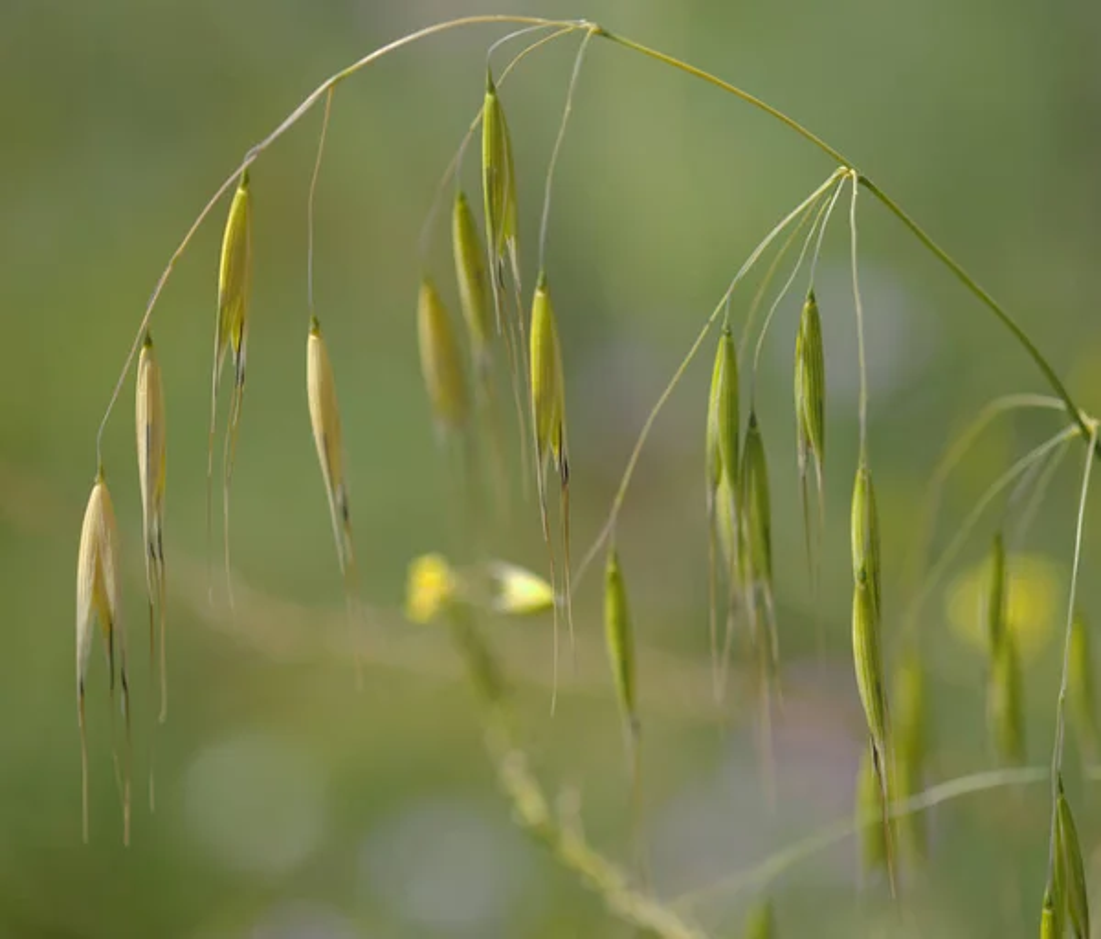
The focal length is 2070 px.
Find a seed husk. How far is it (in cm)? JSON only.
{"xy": [230, 343], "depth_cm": 22.3}
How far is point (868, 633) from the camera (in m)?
0.217
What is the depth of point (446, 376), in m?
0.257
